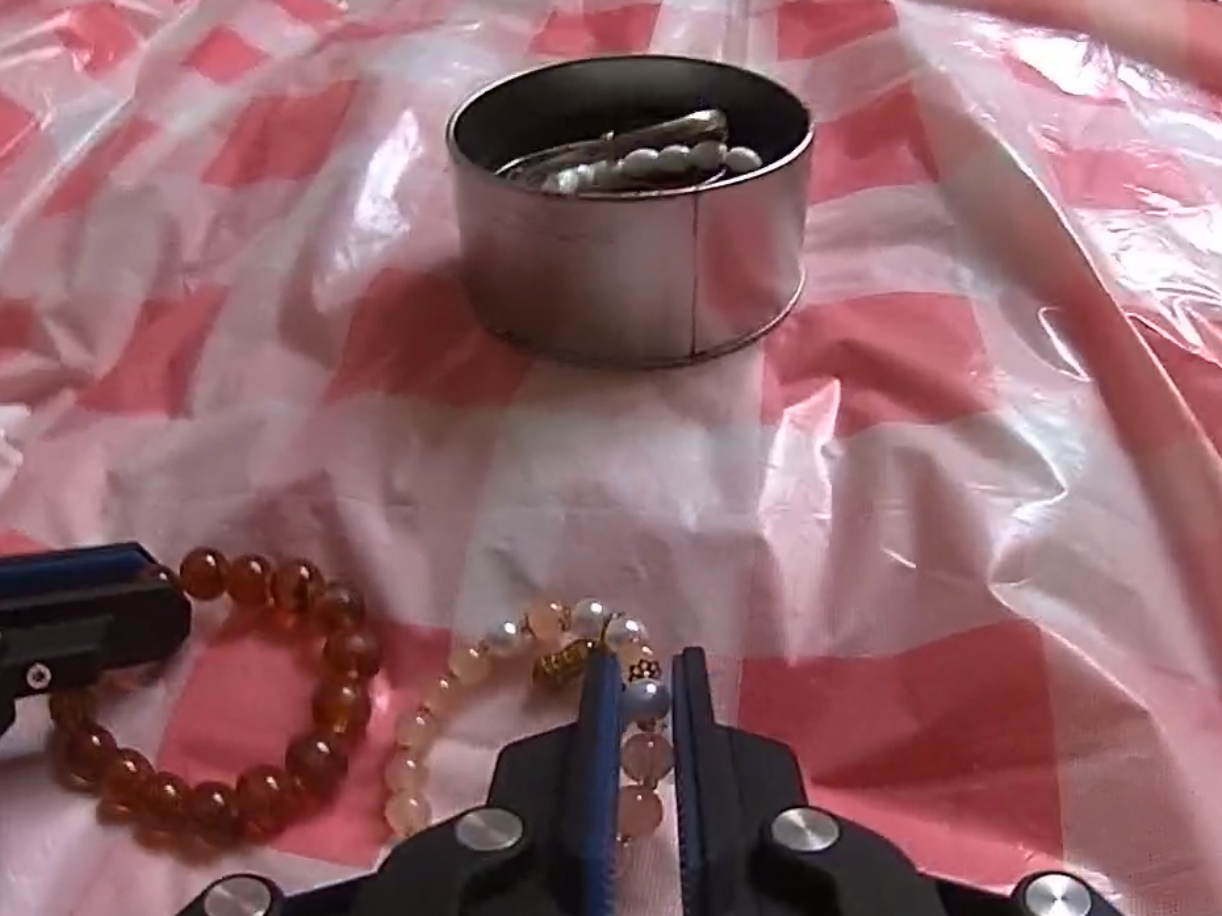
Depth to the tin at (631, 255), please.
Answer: 17.7 centimetres
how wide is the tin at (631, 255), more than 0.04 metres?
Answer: yes
